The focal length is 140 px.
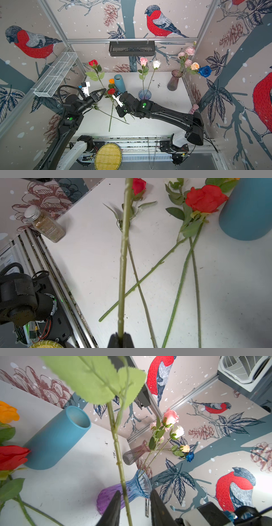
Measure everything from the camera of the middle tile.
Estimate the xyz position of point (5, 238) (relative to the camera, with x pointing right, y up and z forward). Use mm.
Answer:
(-477, 83, 474)

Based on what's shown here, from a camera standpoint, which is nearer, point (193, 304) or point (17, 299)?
point (17, 299)

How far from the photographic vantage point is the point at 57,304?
0.37 m

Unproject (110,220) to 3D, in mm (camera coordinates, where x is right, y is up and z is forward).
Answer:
(-80, 125, 442)

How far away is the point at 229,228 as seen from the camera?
1.114ft

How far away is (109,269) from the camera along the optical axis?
1.268ft

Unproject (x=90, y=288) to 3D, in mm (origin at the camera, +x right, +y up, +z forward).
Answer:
(-124, -63, 378)

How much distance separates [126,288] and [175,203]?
0.826 ft

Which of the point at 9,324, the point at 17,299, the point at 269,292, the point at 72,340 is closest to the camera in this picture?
the point at 17,299

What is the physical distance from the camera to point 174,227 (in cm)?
39.5

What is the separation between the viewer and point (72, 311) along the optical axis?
0.37 meters

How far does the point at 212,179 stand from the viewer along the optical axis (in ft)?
1.35

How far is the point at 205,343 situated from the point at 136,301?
15.4 cm

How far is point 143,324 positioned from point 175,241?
0.21 metres

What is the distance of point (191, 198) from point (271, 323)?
10.72 inches

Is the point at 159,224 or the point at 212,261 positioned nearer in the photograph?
the point at 212,261

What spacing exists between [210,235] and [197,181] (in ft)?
0.56

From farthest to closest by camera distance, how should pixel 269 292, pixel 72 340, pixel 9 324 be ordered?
pixel 9 324, pixel 72 340, pixel 269 292

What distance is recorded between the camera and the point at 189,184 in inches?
17.13

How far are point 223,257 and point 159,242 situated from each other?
146mm

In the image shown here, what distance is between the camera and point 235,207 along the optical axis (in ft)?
0.98

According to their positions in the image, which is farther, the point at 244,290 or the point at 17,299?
the point at 244,290

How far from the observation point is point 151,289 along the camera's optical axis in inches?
13.79
